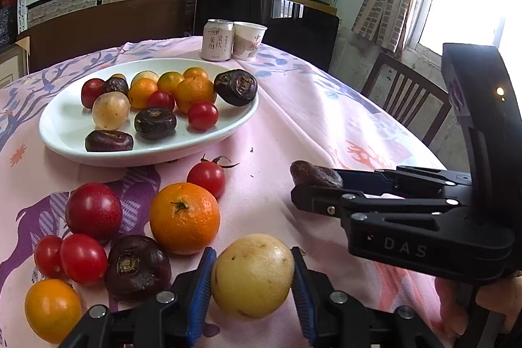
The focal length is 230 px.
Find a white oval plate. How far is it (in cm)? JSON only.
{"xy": [63, 130], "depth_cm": 18.1}
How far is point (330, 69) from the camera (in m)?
1.463
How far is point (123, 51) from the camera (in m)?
0.402
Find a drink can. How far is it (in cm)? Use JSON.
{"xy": [218, 40], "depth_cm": 38.5}
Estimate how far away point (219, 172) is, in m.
0.169
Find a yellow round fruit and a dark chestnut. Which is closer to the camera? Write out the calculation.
Yellow round fruit: at (253, 275), depth ~ 8.9 cm
Dark chestnut: at (136, 267), depth ~ 11.2 cm
Comparison: 8.9 < 11.2
Closer to the camera: yellow round fruit
